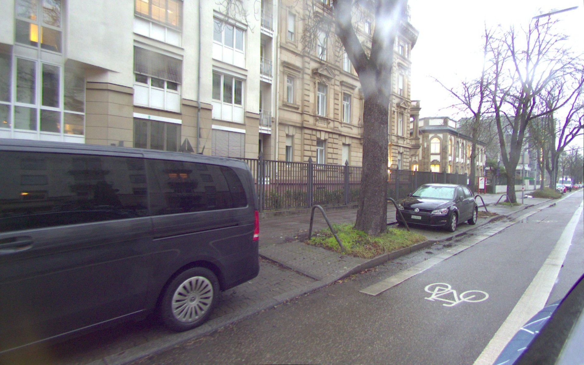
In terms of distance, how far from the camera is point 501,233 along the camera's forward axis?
9.05 meters

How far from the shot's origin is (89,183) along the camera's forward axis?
2.54 meters

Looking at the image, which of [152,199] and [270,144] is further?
[270,144]

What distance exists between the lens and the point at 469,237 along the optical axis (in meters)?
8.47

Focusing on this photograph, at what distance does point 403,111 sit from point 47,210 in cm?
3210

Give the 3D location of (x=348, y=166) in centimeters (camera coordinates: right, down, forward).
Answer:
(281, -54, 1394)

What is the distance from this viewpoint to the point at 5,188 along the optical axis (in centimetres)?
221

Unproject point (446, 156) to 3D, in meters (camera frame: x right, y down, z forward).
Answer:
(20.95, -2.90, 39.85)

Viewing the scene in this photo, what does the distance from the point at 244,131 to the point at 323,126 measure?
265 inches

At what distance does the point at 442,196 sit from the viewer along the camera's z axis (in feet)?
32.7

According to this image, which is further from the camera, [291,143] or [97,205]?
[291,143]

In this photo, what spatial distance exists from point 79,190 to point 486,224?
12.5m

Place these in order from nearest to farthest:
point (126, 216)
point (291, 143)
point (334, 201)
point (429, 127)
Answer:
point (126, 216) → point (334, 201) → point (291, 143) → point (429, 127)

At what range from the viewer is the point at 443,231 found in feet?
29.9

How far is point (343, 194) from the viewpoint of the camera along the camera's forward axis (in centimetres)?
1467

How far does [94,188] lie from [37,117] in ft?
48.8

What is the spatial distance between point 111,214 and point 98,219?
12 cm

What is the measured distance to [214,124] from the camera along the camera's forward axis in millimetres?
15585

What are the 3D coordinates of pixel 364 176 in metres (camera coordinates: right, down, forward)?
(1.84, -0.06, 7.30)

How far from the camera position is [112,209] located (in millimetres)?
2629

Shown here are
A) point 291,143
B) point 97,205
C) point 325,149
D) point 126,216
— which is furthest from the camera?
point 325,149

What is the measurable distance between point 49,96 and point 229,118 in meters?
10.2

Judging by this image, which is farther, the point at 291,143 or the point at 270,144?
the point at 291,143
